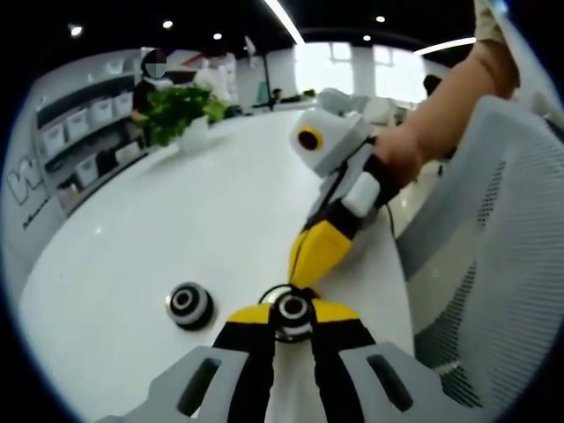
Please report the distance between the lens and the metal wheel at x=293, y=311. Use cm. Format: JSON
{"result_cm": 12.0}
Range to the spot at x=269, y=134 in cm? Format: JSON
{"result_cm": 67.0}
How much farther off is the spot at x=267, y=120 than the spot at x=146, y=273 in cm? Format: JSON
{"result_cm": 88.5}
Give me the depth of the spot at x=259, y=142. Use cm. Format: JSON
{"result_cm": 57.5}
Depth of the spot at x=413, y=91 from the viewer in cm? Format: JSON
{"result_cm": 319.7}
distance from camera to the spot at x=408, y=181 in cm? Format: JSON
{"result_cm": 18.2}
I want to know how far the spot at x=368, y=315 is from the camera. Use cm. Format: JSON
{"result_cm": 12.3}
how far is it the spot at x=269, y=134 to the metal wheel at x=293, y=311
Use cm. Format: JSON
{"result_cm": 67.5}
